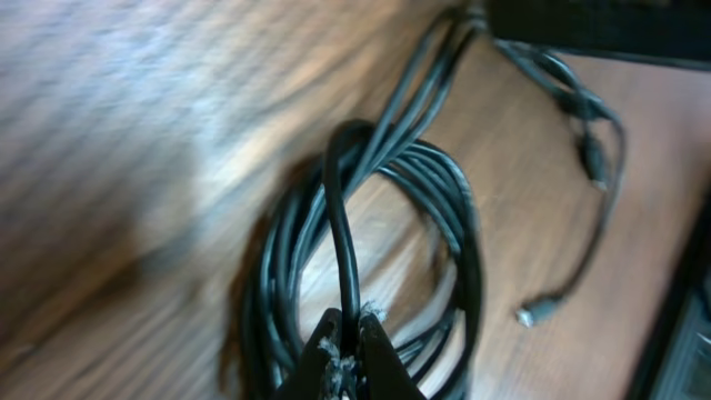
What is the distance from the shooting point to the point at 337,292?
14.4 cm

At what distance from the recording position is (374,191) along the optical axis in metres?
0.150

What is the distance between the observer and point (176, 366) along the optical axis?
11.4cm

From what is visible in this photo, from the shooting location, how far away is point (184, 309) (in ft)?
0.374

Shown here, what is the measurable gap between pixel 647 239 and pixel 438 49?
0.280 metres

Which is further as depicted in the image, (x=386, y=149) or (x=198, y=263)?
(x=386, y=149)

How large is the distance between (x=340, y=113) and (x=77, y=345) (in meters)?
0.110

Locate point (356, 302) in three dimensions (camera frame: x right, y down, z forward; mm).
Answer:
(0, 26, 93)

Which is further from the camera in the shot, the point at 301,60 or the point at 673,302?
the point at 673,302

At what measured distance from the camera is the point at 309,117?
132mm

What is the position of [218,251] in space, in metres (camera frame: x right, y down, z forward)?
(-0.045, 0.017, 0.118)

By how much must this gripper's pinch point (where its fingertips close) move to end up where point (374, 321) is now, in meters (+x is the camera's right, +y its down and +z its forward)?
(0.005, -0.005, -0.011)

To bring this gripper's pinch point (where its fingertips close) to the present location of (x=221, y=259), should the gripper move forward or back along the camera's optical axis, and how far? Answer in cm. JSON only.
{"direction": "forward", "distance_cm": 2.4}

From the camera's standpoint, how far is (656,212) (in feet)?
1.040

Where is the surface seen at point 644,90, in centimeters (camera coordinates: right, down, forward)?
(23.2, -8.9, 28.7)

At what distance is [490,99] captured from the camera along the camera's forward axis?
0.186 metres

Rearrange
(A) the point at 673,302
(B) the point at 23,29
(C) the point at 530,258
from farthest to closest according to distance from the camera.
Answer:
(A) the point at 673,302
(C) the point at 530,258
(B) the point at 23,29

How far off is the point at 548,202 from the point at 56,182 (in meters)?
0.236

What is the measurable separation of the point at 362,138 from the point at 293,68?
1.43 inches

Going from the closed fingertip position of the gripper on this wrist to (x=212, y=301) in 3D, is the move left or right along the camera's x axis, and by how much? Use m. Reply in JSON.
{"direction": "left", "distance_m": 0.046}

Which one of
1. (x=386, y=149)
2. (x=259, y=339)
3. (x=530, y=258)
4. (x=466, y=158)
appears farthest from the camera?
(x=530, y=258)

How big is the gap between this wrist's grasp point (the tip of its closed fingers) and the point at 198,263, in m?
0.055

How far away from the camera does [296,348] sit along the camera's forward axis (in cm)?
12.1

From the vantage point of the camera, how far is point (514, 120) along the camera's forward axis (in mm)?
198

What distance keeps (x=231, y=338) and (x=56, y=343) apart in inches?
1.86

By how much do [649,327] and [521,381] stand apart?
196 mm
